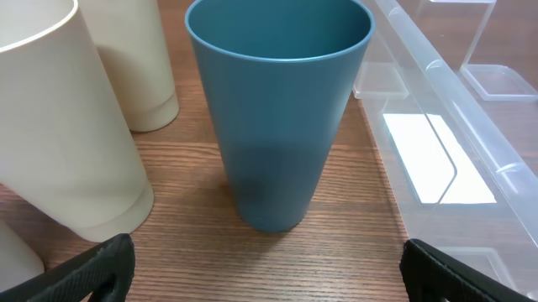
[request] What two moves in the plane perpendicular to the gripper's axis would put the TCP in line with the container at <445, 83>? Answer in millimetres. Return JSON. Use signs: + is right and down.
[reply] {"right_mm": 103, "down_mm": -39}
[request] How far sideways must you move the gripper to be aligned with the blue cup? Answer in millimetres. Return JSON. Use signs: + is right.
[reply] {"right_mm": 7}
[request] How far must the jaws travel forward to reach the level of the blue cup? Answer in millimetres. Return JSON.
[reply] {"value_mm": 119}
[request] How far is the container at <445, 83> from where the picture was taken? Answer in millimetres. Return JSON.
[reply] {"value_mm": 158}
